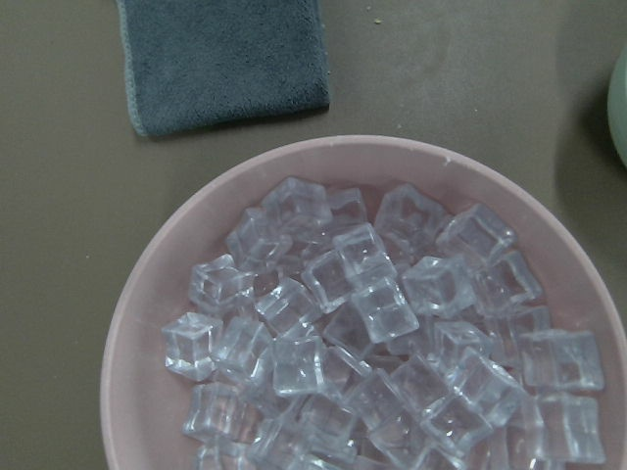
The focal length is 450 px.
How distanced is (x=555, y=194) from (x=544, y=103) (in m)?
0.056

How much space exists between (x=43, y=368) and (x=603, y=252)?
1.135ft

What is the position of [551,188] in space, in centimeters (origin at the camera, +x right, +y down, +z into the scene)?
(14.0, -2.7, 26.8)

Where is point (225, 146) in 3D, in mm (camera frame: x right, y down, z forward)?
(-56, -55, 285)

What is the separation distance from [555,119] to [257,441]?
0.808ft

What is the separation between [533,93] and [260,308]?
207mm

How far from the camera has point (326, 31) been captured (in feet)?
0.940

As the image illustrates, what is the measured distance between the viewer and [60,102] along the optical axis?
0.296 meters

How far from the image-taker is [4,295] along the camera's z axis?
0.945ft

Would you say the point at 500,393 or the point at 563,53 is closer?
the point at 500,393

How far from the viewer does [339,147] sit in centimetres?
18.1

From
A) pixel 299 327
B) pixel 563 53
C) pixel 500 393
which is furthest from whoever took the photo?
pixel 563 53

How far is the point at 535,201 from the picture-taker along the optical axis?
0.168m

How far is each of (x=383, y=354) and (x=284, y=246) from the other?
6.9 cm

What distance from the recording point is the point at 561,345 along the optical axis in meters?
0.183

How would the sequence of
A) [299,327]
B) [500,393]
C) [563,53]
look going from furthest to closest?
[563,53]
[299,327]
[500,393]

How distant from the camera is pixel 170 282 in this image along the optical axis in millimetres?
201

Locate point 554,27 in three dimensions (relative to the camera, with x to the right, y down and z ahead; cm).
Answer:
(14.7, -12.6, 27.6)

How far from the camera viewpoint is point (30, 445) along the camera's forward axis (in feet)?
0.915

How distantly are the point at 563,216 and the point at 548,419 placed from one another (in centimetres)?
12.8

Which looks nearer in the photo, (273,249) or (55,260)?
(273,249)

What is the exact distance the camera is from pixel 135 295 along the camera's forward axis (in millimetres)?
182

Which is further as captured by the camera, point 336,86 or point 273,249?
point 336,86
